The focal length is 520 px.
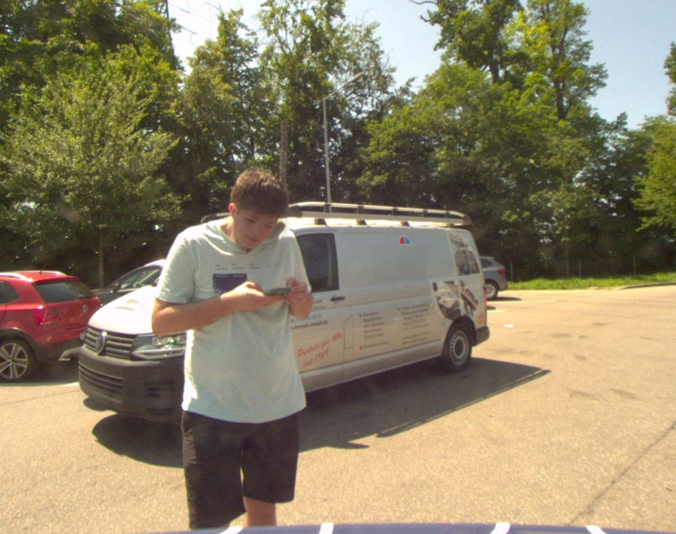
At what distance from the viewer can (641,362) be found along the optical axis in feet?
25.5

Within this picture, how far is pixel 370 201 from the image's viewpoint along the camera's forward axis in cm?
2647

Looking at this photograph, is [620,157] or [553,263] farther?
[620,157]

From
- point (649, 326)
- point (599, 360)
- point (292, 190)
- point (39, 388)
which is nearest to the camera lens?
point (39, 388)

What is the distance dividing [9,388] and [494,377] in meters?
6.38

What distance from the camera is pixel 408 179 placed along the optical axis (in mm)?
26977

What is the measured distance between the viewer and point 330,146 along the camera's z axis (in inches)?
1186

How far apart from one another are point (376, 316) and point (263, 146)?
24.5 meters

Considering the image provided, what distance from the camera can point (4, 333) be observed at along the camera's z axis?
6.74 metres

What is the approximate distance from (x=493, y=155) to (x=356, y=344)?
27358 mm

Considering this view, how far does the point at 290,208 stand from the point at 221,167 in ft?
12.7

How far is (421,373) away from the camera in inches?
290

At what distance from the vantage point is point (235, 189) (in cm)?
2395

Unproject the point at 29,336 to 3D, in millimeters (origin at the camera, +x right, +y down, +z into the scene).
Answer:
(-4063, 920, 6785)

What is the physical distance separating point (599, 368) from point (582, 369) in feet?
1.32

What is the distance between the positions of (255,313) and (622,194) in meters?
36.9

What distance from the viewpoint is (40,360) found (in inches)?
264

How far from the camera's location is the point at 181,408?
184 cm

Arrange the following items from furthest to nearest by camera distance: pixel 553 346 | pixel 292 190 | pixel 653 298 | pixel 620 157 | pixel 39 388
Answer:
1. pixel 620 157
2. pixel 292 190
3. pixel 653 298
4. pixel 553 346
5. pixel 39 388

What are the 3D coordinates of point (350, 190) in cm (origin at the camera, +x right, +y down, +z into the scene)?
(73, -427, 2897)

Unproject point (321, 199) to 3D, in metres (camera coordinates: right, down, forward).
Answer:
(-1.07, -4.40, 33.94)

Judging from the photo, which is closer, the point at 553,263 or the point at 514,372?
the point at 514,372
